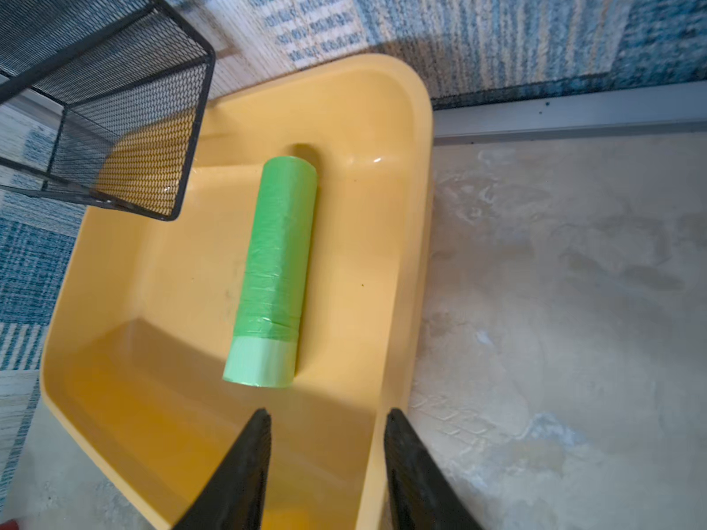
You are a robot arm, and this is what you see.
| measured depth of the spot at column 389, row 486 | 0.092 metres |
| nearer item, the spot at column 672, row 285 vs the orange-yellow storage box at column 165, row 366 | The spot at column 672, row 285 |
| the spot at column 272, row 316 camera depth | 0.197 metres |
| the spot at column 296, row 160 camera distance | 0.216 metres |
